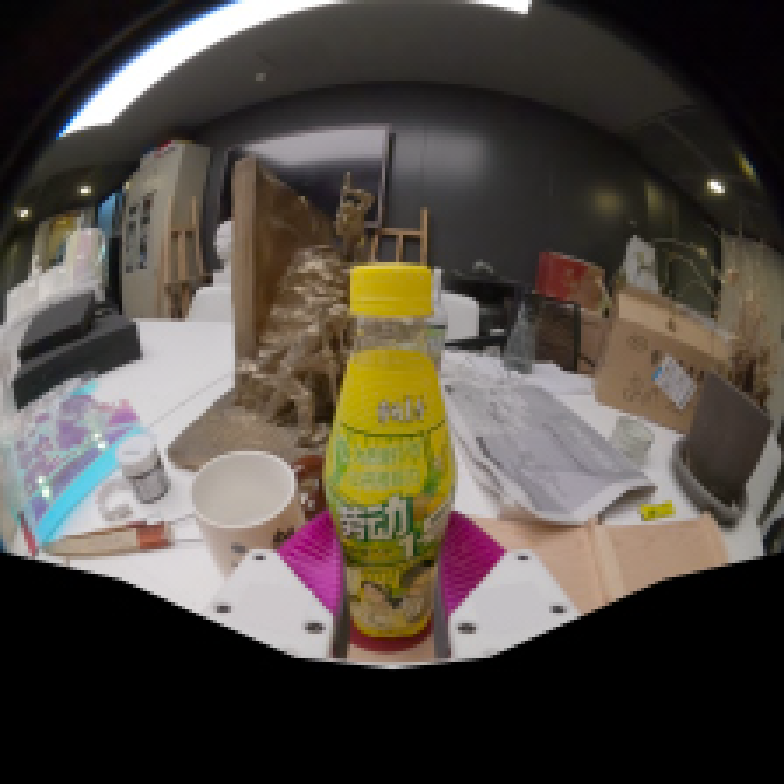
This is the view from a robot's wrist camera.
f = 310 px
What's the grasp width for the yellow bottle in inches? About 1.8 in, judging by the image.
